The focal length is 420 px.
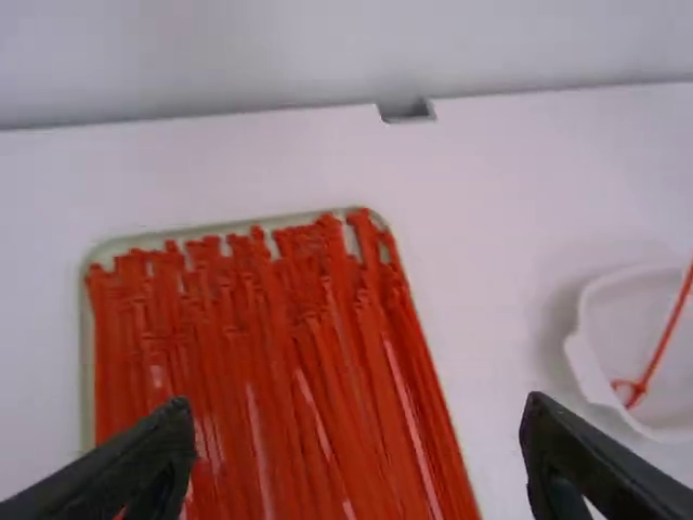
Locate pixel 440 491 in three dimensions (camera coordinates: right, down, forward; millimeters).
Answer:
(62, 167, 309)

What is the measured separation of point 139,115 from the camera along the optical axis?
42.0 cm

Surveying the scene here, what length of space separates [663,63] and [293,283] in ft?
2.00

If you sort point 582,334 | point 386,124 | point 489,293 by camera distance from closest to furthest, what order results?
point 582,334, point 489,293, point 386,124

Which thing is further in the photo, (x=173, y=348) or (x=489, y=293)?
(x=489, y=293)

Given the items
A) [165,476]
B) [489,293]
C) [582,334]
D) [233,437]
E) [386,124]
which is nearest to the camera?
[165,476]

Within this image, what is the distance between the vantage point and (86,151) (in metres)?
0.38

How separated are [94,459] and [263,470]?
257mm

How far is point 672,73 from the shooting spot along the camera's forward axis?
24.01 inches

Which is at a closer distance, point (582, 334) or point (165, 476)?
point (165, 476)

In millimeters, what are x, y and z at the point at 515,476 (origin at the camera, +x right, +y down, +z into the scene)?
(127, 169, 334)

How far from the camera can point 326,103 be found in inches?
18.72

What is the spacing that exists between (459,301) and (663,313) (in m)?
0.22

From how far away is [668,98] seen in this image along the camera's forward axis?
57.9 centimetres

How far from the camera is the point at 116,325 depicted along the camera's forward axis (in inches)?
12.41

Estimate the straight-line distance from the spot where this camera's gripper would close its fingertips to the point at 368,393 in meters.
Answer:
0.24

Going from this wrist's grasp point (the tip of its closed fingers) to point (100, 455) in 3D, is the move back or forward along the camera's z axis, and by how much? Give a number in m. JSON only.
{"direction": "back", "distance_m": 0.028}

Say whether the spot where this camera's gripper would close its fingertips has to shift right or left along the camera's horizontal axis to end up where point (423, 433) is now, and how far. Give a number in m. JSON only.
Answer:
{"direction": "right", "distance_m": 0.052}

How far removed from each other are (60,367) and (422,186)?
349 mm

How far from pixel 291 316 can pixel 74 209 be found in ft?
0.68

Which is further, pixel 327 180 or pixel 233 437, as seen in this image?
pixel 327 180

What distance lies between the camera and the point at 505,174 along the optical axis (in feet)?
1.52

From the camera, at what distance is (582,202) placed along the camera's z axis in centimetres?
46.9

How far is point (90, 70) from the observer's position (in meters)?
0.37

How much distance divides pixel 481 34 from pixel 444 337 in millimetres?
327

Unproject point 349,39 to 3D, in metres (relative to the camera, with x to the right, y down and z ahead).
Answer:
(-0.007, -0.221, 0.413)

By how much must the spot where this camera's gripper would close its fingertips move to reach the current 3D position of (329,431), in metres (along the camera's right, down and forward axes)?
(-0.020, 0.089, 0.216)
